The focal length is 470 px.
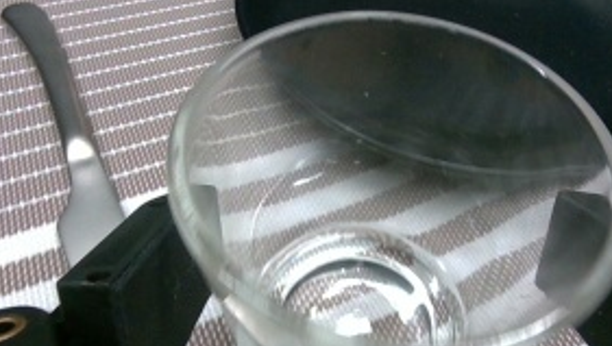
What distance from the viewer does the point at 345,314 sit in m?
0.126

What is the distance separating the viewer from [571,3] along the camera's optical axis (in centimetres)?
24.6

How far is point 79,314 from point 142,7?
21.9 centimetres

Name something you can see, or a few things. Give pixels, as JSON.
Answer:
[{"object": "clear glass", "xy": [399, 227]}]

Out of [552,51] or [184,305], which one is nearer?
[184,305]

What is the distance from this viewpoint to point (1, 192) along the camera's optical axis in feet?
0.577

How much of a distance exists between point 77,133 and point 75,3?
0.346ft

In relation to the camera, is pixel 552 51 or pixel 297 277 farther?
pixel 552 51

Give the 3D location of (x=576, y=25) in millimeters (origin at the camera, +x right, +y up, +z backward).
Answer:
(138, 76, -237)

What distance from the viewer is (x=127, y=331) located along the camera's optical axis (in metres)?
0.068

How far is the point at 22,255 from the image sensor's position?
0.159m

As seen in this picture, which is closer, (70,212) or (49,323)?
(49,323)

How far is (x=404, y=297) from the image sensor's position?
130 mm

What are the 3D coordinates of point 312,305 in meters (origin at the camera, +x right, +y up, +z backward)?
(0.002, -0.037, -0.129)

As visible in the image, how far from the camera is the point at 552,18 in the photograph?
0.241 meters

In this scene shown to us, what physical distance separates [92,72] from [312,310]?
0.156 m

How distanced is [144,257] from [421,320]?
0.258 feet

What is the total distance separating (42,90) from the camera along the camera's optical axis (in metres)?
0.211
